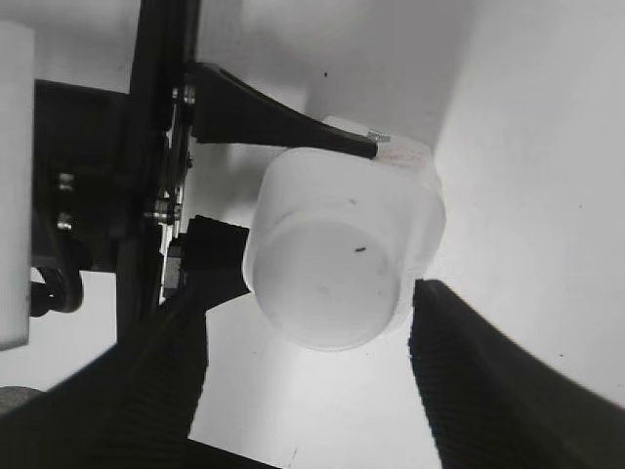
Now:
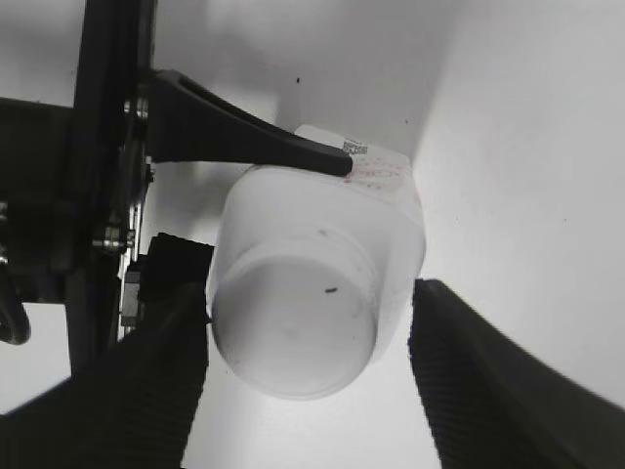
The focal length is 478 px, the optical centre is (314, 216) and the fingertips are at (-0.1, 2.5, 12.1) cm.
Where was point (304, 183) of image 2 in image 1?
[334, 160]
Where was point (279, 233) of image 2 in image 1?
[313, 201]
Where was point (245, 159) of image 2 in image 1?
[279, 143]
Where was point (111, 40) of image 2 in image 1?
[164, 33]
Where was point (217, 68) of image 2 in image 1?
[250, 64]
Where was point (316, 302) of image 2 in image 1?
[346, 261]
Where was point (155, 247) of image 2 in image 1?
[193, 227]
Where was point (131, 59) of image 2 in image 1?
[178, 52]
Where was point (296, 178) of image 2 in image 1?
[327, 156]
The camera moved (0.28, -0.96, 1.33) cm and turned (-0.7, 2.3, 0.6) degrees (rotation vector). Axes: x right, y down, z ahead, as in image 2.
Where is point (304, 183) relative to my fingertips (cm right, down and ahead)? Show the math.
Match in image 1: (334, 160)
Lens distortion: small
With the camera's turn undone = (334, 160) rotated by (0.7, -2.3, -0.6) degrees = (314, 154)
Shift in y = 154 - 183 = -29 px
Pixels from centre = 154 - 216 = -62 px
Depth = (focal length * move down - pixels from centre * move ahead) / shift = (478 * (-0.96) - (-62) * 1.33) / (-29) = (-458.88 - (-82.46)) / (-29) = -376.42 / (-29) = 13.0 cm
Right of the camera = (x - centre x) * depth / focal length = (304 - 314) * 13.0 / 478 = -0.3 cm
Down from the camera = (y - centre y) * depth / focal length = (183 - 216) * 13.0 / 478 = -0.9 cm
Offset = (right, down, depth) - fingertips = (-0.3, -0.9, 13.0) - (-0.1, 2.5, 12.1) = (-0.2, -3.4, 0.9) cm
Would the fingertips close on that exact spot? no
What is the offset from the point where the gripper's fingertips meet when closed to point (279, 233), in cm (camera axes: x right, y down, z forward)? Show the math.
Match in image 1: (313, 201)
Lens distortion: small
With the camera's turn undone = (313, 201) rotated by (0.7, -2.3, -0.6) degrees = (294, 195)
Shift in y = 195 - 233 = -38 px
Pixels from centre = 195 - 216 = -21 px
Depth = (focal length * move down - pixels from centre * move ahead) / shift = (478 * (-0.96) - (-21) * 1.33) / (-38) = (-458.88 - (-27.93)) / (-38) = -430.95 / (-38) = 11.3 cm
Right of the camera = (x - centre x) * depth / focal length = (279 - 314) * 11.3 / 478 = -0.8 cm
Down from the camera = (y - centre y) * depth / focal length = (233 - 216) * 11.3 / 478 = 0.4 cm
Offset = (right, down, depth) - fingertips = (-0.8, 0.4, 11.3) - (-0.1, 2.5, 12.1) = (-0.7, -2.1, -0.8) cm
Would the fingertips close on that exact spot? no
